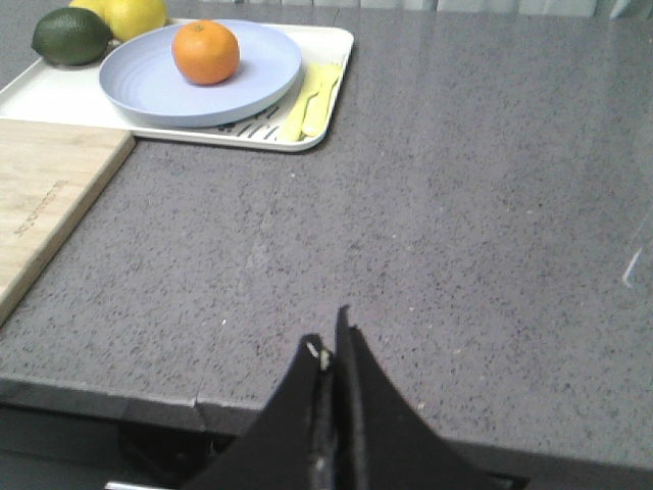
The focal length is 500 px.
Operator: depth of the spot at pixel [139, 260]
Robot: 40.4 centimetres.
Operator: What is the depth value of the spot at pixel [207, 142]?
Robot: 50.6 centimetres.
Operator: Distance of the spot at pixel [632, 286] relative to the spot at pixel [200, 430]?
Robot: 32.5 centimetres.
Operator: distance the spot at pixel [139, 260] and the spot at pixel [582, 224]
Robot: 36.4 centimetres.
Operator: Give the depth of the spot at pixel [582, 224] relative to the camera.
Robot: 42.0 centimetres.
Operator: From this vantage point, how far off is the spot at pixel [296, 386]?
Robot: 8.8 centimetres.
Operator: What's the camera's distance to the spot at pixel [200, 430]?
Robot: 33.9 centimetres.
